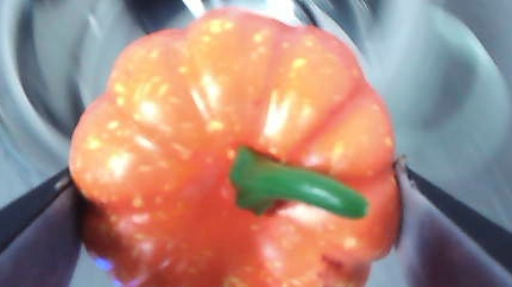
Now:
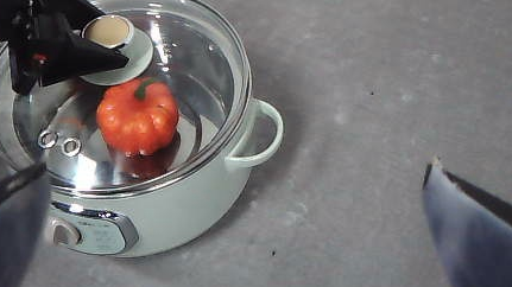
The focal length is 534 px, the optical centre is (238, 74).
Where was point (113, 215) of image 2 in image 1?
hidden
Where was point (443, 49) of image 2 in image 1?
out of view
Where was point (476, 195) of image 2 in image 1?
on the gripper
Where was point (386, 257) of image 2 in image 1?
out of view
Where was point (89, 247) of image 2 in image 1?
hidden
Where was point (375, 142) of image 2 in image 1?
out of view
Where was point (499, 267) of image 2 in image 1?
on the gripper
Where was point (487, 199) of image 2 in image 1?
on the gripper
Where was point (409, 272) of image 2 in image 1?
out of view
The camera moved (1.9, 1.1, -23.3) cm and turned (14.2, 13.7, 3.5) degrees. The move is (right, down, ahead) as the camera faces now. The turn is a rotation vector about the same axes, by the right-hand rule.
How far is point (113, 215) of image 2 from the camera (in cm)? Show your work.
Same point in image 1: hidden, so can't triangulate
Depth by eye: about 43.7 cm
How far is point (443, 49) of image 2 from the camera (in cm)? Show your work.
Same point in image 1: out of view, so can't triangulate
Depth by eye: about 71.3 cm
